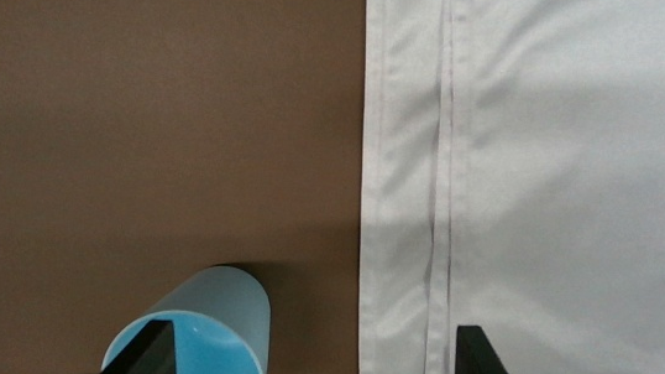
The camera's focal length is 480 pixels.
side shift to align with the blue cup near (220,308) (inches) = left by 2.0
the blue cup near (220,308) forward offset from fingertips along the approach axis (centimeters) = 6.6
